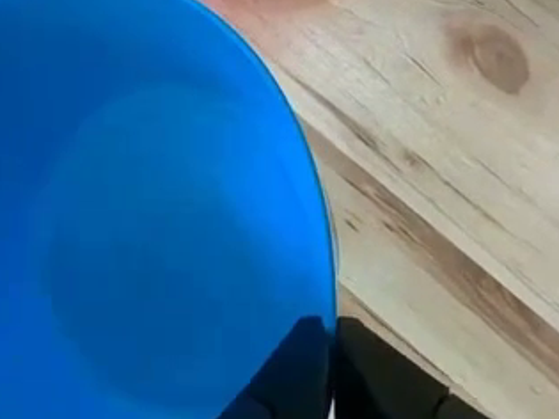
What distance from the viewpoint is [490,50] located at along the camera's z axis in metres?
0.229

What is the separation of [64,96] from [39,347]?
0.211 ft

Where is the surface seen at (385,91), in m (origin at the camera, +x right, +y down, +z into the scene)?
(0.044, -0.049, 0.243)

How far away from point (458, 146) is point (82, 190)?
152 mm

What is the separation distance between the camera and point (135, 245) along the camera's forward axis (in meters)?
0.143

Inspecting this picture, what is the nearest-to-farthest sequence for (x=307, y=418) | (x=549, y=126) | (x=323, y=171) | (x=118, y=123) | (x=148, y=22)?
(x=307, y=418)
(x=148, y=22)
(x=118, y=123)
(x=549, y=126)
(x=323, y=171)

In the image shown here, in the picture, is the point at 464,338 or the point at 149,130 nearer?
the point at 149,130

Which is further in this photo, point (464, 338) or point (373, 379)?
point (464, 338)

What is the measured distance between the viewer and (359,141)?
0.247 metres

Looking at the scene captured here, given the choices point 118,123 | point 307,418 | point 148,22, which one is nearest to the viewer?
point 307,418

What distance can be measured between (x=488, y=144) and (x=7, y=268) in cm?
17.9

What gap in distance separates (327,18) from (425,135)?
2.55 inches

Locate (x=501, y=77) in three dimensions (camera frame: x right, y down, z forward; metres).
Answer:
(0.087, -0.051, 0.228)

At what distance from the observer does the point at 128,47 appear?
12.6 centimetres

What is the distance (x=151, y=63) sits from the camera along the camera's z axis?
128mm

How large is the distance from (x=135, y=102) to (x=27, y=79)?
0.024 meters

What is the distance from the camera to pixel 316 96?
0.252m

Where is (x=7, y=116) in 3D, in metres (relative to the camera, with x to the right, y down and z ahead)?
(-0.064, -0.022, 0.138)

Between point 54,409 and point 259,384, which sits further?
point 54,409

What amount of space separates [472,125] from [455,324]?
0.082 metres

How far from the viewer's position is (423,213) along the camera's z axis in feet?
0.788

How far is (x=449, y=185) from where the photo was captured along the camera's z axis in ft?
0.775

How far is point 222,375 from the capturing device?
0.444ft
